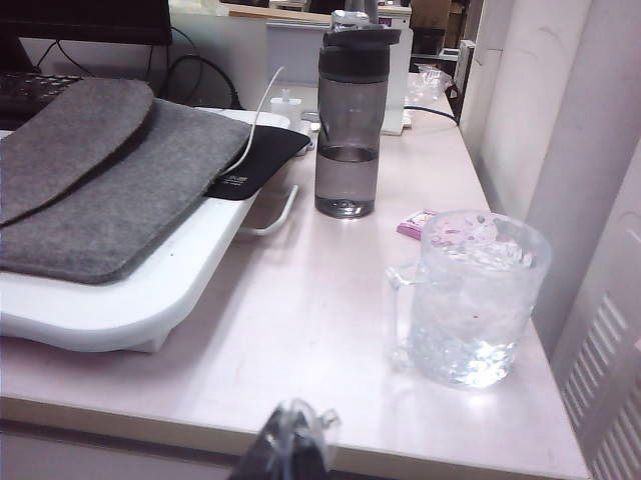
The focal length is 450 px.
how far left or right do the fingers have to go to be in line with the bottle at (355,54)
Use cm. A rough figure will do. right 3 cm
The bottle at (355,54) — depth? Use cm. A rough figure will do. 42 cm
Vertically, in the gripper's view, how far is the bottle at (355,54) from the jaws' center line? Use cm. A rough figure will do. up 3 cm
